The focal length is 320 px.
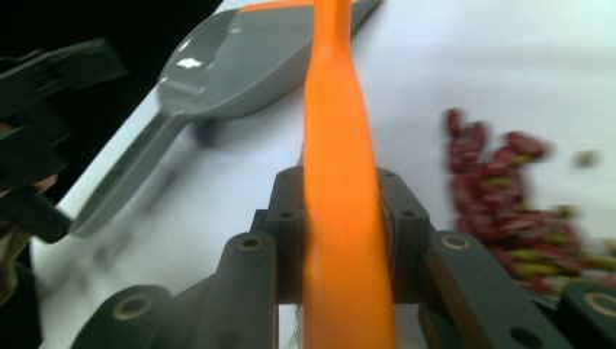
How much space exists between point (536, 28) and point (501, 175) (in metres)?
0.077

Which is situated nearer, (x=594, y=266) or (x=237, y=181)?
(x=594, y=266)

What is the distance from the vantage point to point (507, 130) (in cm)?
12.8

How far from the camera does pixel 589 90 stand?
11.9 centimetres

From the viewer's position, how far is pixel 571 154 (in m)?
0.111

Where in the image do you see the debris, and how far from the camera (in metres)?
(509, 204), 0.114 metres

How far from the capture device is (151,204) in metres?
0.249

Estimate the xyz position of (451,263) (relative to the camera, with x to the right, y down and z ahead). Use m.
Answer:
(0.029, 0.018, 0.063)

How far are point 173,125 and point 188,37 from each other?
0.136 m

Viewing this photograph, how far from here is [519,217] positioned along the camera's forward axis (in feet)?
0.361

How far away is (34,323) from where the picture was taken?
10.31 inches

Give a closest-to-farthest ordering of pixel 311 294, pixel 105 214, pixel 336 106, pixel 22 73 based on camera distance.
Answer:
pixel 311 294, pixel 336 106, pixel 22 73, pixel 105 214

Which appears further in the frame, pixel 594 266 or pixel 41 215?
pixel 41 215

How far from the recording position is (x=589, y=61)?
12.4 cm

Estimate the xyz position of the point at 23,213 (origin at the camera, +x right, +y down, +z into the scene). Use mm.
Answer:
(-185, 25, 205)

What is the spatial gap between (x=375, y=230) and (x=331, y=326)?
2.6 cm

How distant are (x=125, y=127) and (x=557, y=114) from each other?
38.6 centimetres

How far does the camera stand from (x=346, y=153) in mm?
89
